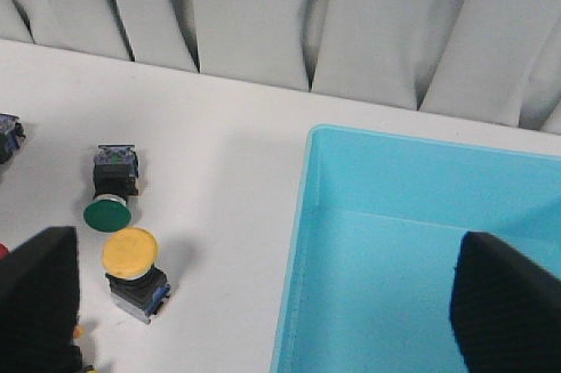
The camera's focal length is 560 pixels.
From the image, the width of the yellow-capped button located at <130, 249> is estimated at 0.038 m.
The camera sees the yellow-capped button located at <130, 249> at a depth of 0.392 m.
